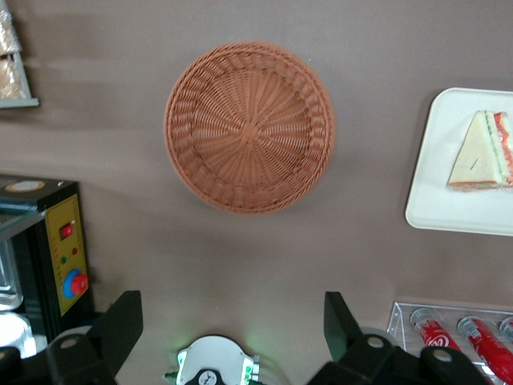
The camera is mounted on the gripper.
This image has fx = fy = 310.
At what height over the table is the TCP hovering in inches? Around 17.8 inches
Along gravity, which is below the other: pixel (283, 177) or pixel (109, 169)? Pixel (109, 169)
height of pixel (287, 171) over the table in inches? Around 0.7 inches
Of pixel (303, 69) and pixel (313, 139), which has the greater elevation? Pixel (303, 69)
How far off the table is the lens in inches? Around 23.2 inches
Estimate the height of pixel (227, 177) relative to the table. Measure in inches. Around 0.6 inches
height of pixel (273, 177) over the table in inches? Around 0.7 inches
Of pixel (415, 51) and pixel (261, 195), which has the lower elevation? Pixel (415, 51)
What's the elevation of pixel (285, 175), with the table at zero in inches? Around 0.8 inches
